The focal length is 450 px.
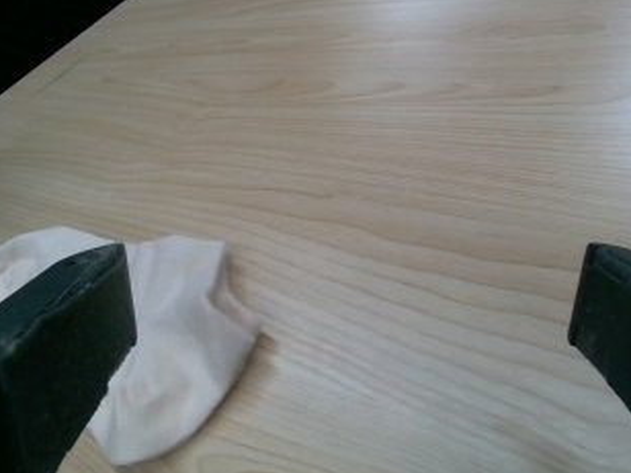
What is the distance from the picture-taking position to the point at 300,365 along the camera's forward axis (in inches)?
6.69

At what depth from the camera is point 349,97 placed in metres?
0.278

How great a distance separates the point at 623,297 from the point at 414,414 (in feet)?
0.289

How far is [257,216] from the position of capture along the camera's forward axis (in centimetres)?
23.2

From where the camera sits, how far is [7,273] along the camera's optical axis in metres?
0.246

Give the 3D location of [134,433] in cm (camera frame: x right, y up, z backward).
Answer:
(-6.8, -7.4, -16.7)

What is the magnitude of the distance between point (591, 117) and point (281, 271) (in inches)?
6.31

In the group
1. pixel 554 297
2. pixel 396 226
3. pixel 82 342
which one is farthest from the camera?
pixel 396 226

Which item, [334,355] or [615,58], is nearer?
[334,355]

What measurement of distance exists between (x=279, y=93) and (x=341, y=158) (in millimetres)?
95

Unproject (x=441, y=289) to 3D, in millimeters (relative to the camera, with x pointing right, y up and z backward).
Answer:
(49, -21, -172)

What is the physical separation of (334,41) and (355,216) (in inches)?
7.13

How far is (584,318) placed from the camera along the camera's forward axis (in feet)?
0.278

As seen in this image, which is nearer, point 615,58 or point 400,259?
point 400,259

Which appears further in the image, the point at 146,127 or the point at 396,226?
the point at 146,127

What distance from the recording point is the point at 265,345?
7.12 inches

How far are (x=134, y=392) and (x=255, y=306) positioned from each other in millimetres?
59

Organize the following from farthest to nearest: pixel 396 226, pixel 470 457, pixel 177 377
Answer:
pixel 396 226 → pixel 177 377 → pixel 470 457

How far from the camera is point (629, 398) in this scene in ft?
0.248

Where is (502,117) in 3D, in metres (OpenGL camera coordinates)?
(0.095, 0.060, -0.224)

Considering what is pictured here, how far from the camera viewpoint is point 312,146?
256mm

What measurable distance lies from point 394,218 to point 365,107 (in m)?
0.093

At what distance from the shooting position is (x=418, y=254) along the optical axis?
186 millimetres
